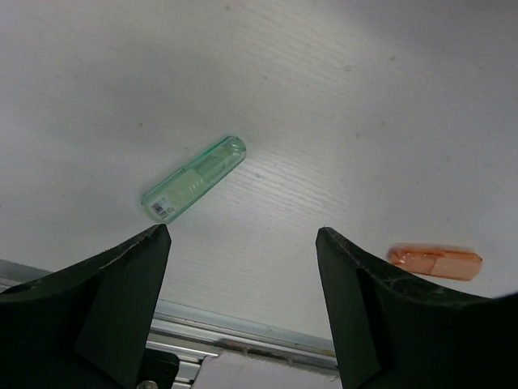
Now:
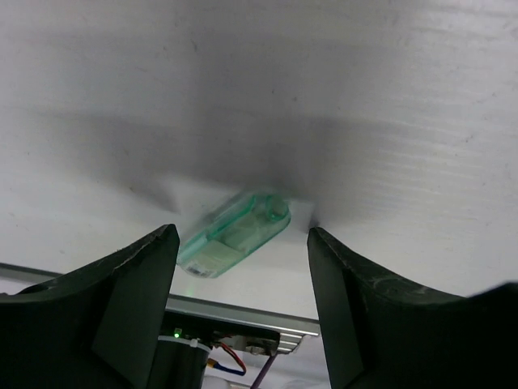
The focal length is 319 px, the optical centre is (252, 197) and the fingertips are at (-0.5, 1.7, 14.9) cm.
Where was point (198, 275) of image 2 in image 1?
[159, 214]
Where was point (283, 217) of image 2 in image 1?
[243, 151]
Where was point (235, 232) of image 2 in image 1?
[209, 160]
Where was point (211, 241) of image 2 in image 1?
[187, 170]
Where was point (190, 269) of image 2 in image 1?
[155, 206]
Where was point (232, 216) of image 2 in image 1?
[211, 146]
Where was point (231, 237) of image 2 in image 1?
[204, 165]
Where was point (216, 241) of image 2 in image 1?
[192, 169]
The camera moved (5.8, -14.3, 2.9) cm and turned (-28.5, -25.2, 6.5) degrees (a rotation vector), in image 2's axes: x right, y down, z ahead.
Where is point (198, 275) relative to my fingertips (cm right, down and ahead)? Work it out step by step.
Same point in image 1: (159, 214)
Lens distortion: small
Corrected for the turn = (159, 214) rotated by (28.5, 25.2, -6.5) degrees = (296, 48)
Disparity in y = 48 − 275 = -227 px
Pixels from centre = 48 − 197 = -149 px
Depth = (focal length × move down − pixels from centre × move ahead) / disparity = (319 × (-14.3) − (-149) × 2.9) / (-227) = (-4561.7 − (-432.1)) / (-227) = -4129.6 / (-227) = 18.2 cm
Right of the camera = (x − centre x) × depth / focal length = (198 − 252) × 18.2 / 319 = -3.1 cm
Down from the camera = (y − centre y) × depth / focal length = (275 − 197) × 18.2 / 319 = 4.5 cm
Offset = (right, down, depth) − fingertips = (-3.1, 4.5, 18.2) − (-0.5, 1.7, 14.9) = (-2.6, 2.8, 3.3) cm
If I closed now, would that point be between the fingertips? no
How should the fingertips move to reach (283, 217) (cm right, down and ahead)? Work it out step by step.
Same point in image 1: (243, 151)
Lens distortion: small
Corrected for the turn = (243, 151) rotated by (28.5, 25.2, -6.5) degrees = (392, -67)
Disparity in y = -67 − 217 = -284 px
Pixels from centre = -67 − 197 = -264 px
Depth = (focal length × move down − pixels from centre × move ahead) / disparity = (319 × (-14.3) − (-264) × 2.9) / (-284) = (-4561.7 − (-765.6)) / (-284) = -3796.1 / (-284) = 13.4 cm
Right of the camera = (x − centre x) × depth / focal length = (283 − 252) × 13.4 / 319 = 1.3 cm
Down from the camera = (y − centre y) × depth / focal length = (217 − 197) × 13.4 / 319 = 0.8 cm
Offset = (right, down, depth) − fingertips = (1.3, 0.8, 13.4) − (-0.5, 1.7, 14.9) = (1.8, -0.9, -1.5) cm
If I closed now, would that point be between the fingertips? maybe
